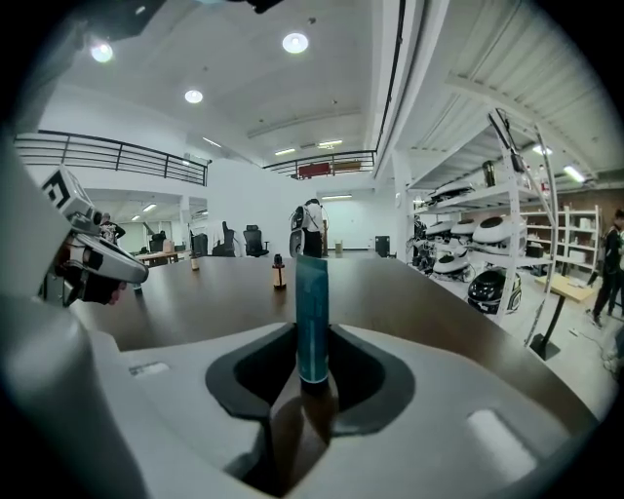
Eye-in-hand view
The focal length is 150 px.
pixel (391,139) z distance from camera	6.8 ft
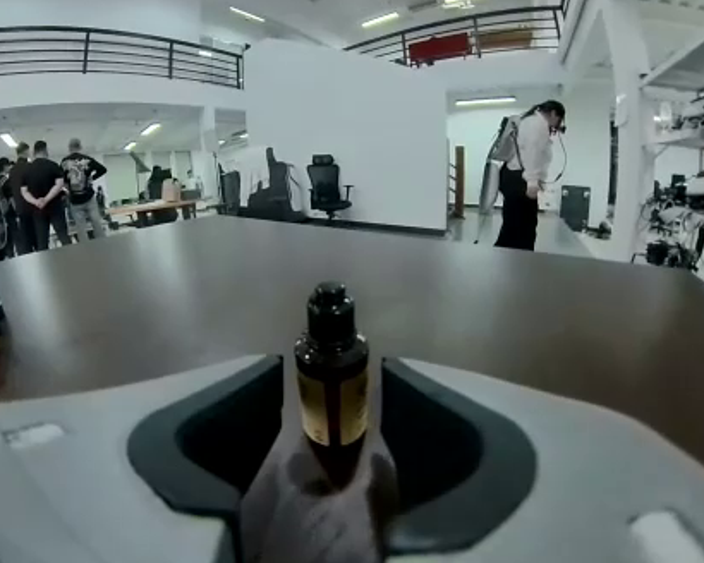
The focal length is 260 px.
the small dark bottle at (333,385) z distance from camera	0.3 ft
